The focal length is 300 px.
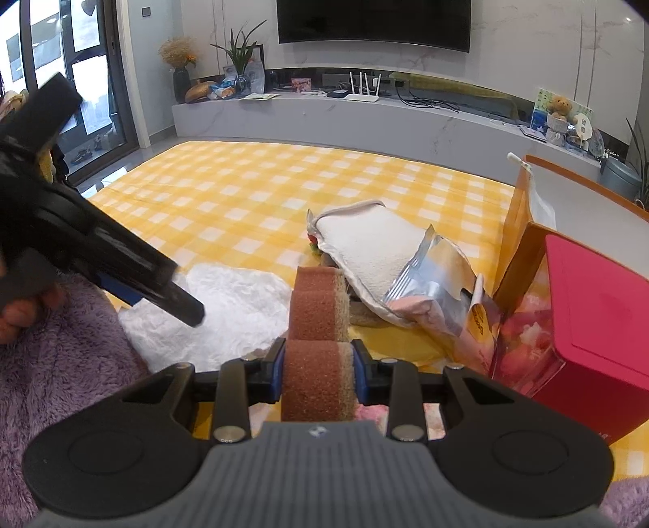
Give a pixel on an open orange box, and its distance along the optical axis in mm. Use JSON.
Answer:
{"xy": [523, 228], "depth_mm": 202}

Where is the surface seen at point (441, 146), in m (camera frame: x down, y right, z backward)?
(-0.695, 0.659, -1.466)

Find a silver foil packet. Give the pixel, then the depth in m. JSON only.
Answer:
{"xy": [430, 276], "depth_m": 0.198}

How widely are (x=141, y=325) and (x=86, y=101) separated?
2904mm

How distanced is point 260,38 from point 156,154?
119.5 cm

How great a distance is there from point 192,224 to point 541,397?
431mm

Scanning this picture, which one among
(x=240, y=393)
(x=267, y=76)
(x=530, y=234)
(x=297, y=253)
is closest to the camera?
(x=240, y=393)

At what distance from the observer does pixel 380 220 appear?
0.29 metres

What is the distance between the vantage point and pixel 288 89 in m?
1.88

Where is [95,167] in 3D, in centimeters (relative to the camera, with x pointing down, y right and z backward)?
(-90.2, -192.4, -195.8)

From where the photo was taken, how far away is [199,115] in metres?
2.04

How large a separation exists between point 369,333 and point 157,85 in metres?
2.84

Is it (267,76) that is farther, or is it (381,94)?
(267,76)

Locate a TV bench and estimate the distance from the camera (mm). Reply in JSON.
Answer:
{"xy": [365, 118], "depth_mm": 1561}

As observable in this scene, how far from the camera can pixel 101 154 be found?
198.8 cm

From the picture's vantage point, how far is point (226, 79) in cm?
193.0

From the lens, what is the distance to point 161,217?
42.1cm

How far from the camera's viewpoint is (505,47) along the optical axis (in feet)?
3.56

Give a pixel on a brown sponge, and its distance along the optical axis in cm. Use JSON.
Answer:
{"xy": [319, 321], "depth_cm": 14.5}

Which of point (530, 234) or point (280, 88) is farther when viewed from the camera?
point (280, 88)

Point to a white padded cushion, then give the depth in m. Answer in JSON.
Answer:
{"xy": [373, 248], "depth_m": 0.249}

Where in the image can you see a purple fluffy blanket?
(61, 366)

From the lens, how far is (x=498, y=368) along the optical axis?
195 mm
